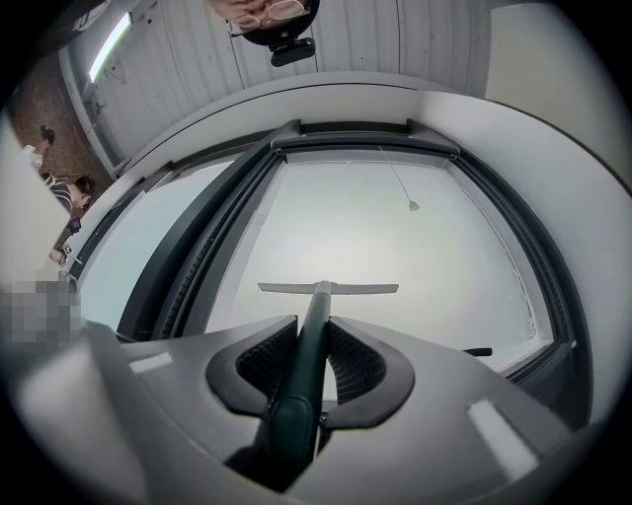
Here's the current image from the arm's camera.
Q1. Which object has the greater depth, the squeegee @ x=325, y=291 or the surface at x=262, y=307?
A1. The surface at x=262, y=307.

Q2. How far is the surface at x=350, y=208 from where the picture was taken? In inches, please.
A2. Approximately 15.3 in.

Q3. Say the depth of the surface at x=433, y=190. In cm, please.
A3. Approximately 41.8 cm.

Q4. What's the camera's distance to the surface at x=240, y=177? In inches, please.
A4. Approximately 15.2 in.

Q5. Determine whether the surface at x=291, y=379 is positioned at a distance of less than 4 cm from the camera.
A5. No.

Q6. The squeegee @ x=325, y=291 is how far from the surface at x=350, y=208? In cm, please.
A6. Approximately 29.2 cm.

